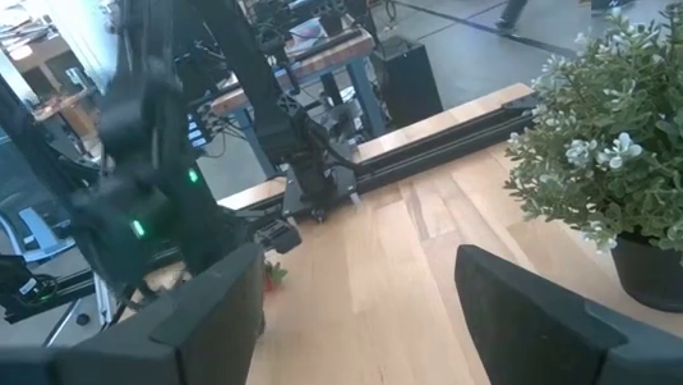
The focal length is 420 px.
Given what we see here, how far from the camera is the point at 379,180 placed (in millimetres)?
661

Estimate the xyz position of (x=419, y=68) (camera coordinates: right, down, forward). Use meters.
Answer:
(0.494, -0.788, 2.691)

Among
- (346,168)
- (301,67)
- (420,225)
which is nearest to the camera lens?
(420,225)

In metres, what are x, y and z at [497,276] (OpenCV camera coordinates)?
(0.031, 0.017, 0.085)

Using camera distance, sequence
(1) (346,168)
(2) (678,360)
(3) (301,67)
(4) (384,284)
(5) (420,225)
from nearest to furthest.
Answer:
(2) (678,360)
(4) (384,284)
(5) (420,225)
(1) (346,168)
(3) (301,67)

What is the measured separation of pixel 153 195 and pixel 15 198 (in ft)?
8.138

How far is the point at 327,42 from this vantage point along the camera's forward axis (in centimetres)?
203.0

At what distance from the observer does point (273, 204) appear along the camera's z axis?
71.3 centimetres

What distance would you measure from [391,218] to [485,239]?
0.470 feet

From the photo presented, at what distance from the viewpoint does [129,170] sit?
13.41 inches

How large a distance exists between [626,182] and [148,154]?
0.348 metres

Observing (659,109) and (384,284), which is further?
(384,284)

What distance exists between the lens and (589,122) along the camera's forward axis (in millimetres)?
260

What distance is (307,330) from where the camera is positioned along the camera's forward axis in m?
0.451

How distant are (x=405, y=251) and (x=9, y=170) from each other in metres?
2.498

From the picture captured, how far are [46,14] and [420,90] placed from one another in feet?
10.442

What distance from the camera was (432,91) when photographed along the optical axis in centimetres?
275.5

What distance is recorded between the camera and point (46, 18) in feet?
11.284

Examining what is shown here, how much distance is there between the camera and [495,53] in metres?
3.259

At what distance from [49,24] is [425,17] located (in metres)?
3.554

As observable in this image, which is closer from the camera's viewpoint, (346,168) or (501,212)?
(501,212)

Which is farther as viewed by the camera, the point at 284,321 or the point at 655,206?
the point at 284,321

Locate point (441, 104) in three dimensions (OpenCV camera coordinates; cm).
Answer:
(65.7, -58.1, 279.5)
